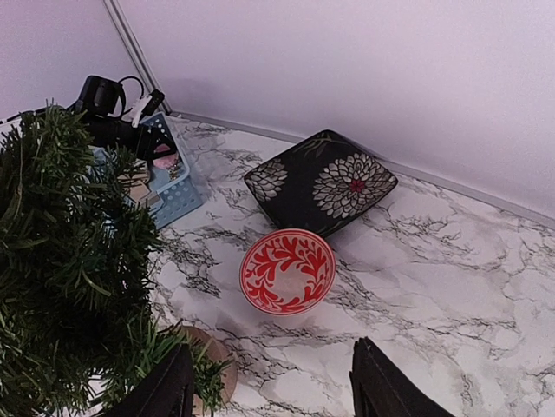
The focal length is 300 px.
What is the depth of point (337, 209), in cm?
44.1
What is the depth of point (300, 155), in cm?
53.1
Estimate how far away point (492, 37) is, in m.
0.248
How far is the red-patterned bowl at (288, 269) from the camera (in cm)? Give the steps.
Real span ≈ 11.4 cm
Edges: (240, 271), (335, 271)
Span in the image = 335 − 240 = 95 px
Depth = focal length × real span ÷ span in the image = 300 × 11.4 ÷ 95 = 36.0 cm
